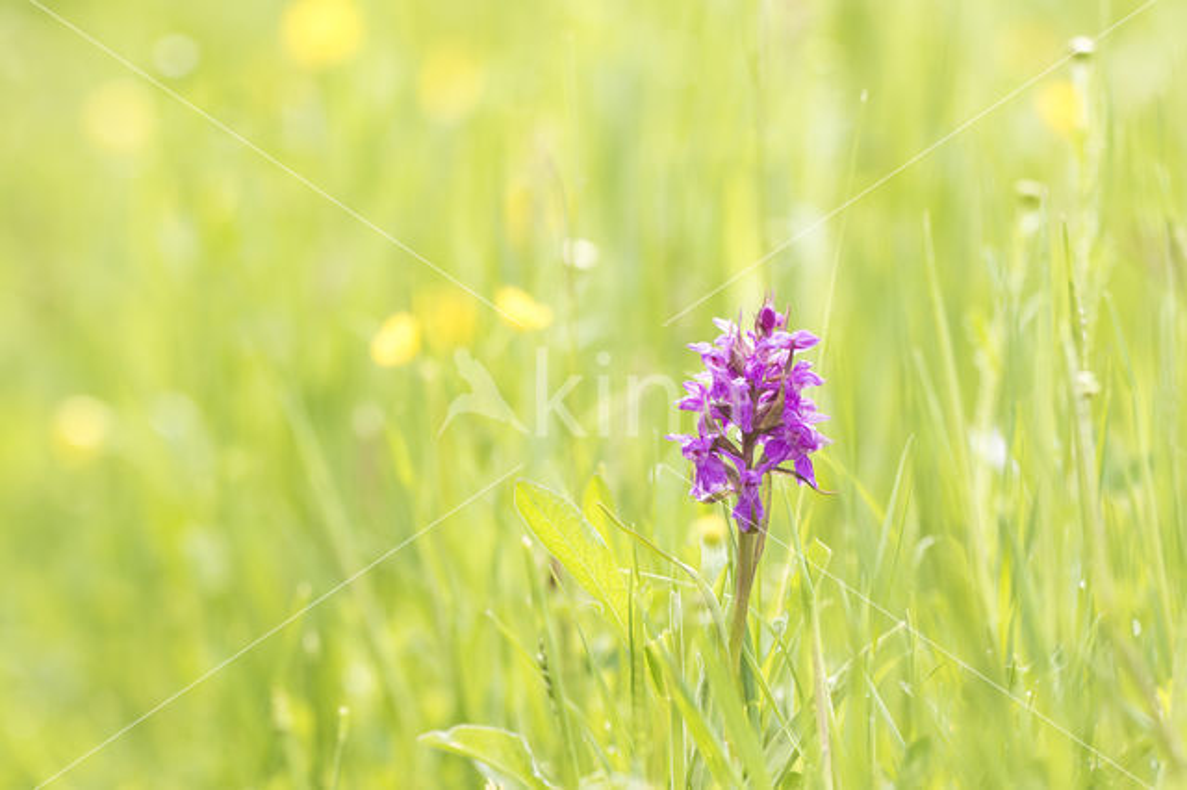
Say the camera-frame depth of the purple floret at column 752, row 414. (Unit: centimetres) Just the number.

48.6

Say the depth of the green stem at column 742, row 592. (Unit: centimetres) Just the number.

48.6

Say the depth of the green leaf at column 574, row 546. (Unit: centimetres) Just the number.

51.0

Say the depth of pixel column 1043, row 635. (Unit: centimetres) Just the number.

50.5

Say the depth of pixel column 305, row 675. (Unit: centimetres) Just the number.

66.5

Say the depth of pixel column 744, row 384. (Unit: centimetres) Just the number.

48.3

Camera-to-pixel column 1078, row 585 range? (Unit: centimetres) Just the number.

52.6

